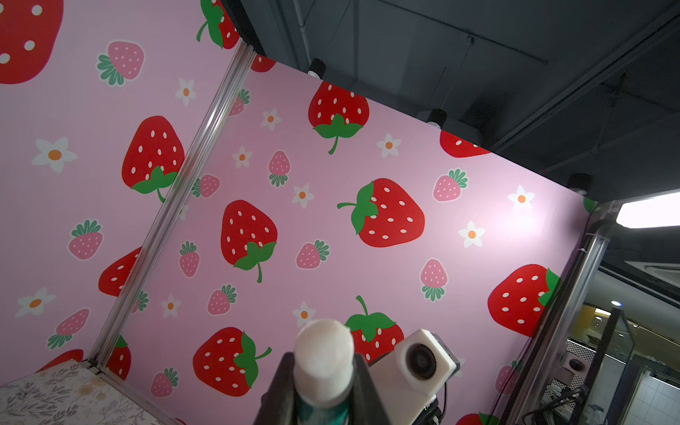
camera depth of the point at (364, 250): 25 inches
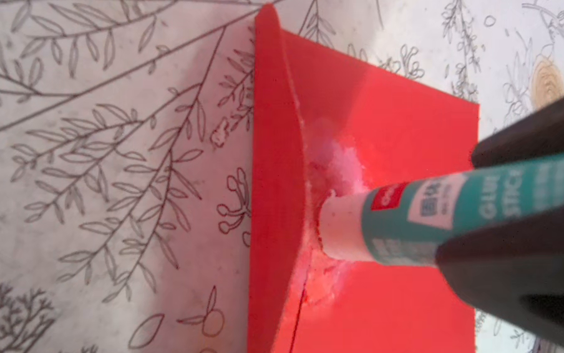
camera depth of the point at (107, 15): 4 inches
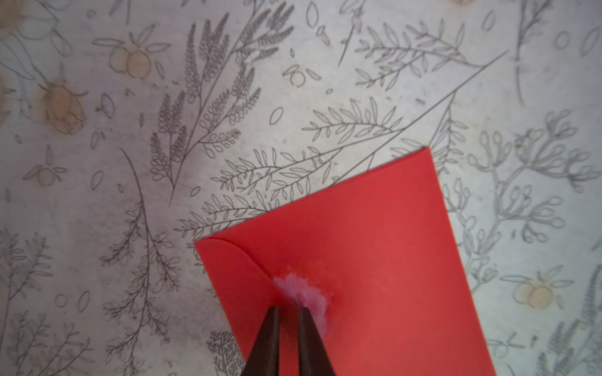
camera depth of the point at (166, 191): 4 inches
